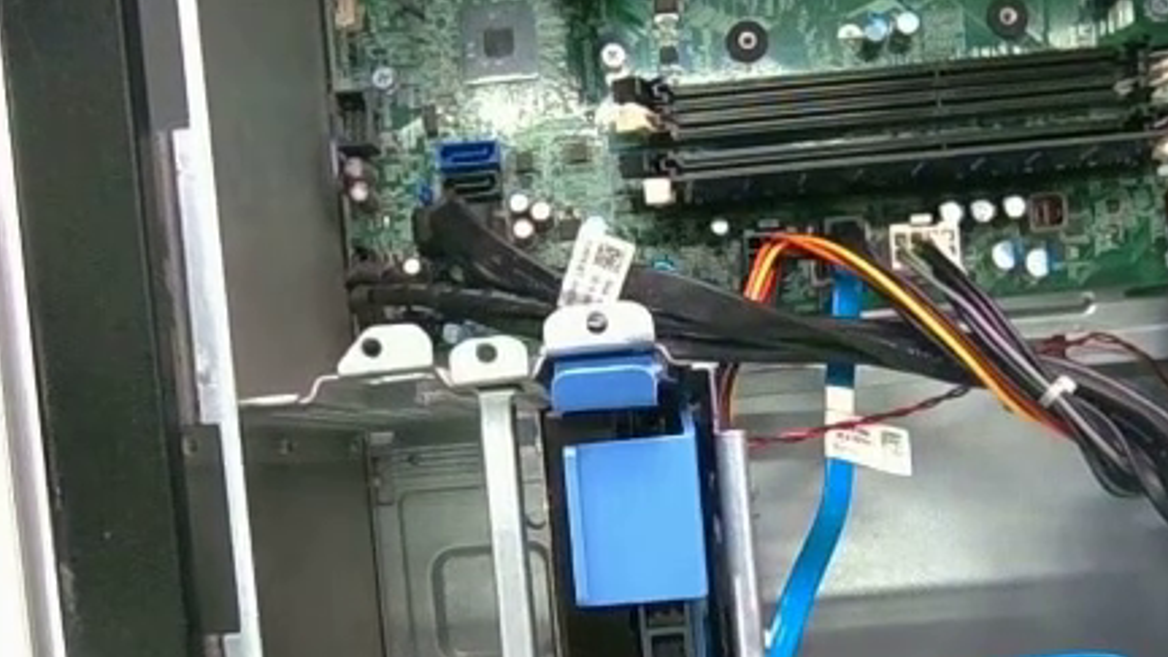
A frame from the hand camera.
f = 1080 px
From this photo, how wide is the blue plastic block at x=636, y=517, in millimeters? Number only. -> 21
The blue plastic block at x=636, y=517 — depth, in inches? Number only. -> 7
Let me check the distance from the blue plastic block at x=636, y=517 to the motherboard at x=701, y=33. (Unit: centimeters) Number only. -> 19
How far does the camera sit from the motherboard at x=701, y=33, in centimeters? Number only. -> 31
